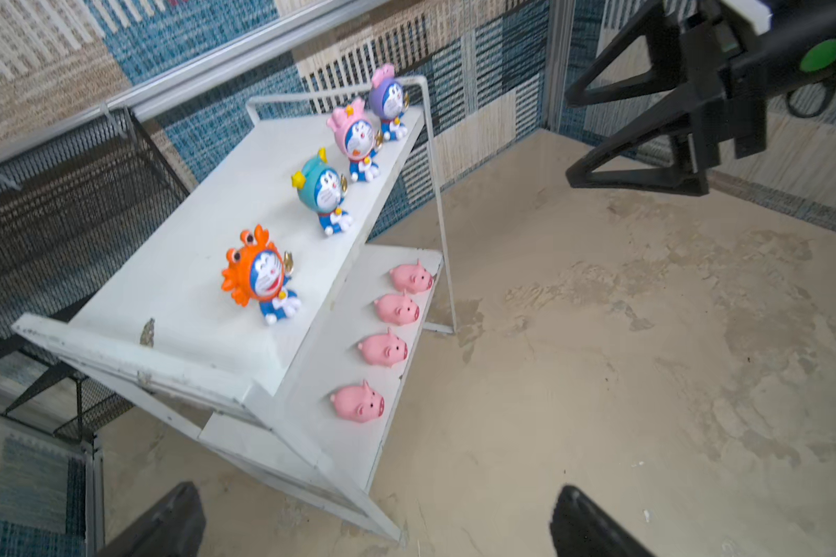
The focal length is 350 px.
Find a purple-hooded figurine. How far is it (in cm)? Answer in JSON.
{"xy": [389, 101], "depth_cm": 27.8}
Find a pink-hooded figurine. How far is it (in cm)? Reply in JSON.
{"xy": [358, 140], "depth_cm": 25.3}
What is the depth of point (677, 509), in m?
0.376
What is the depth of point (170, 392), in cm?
19.8
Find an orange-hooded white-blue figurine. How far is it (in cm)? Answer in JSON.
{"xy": [257, 273], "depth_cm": 18.1}
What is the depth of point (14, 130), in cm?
41.1
